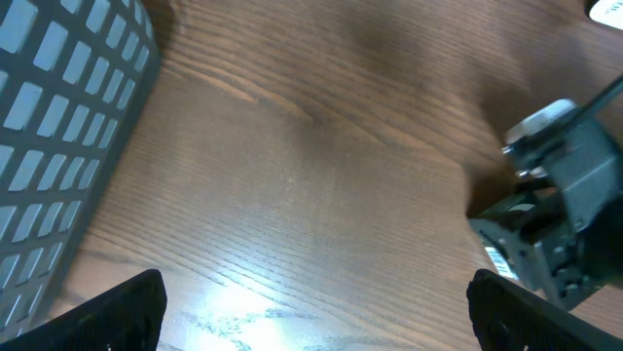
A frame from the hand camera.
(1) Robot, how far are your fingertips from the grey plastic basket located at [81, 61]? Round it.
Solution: roughly 8 inches
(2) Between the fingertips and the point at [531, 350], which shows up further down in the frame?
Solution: the point at [531, 350]
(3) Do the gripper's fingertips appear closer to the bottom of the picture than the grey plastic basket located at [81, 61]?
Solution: yes
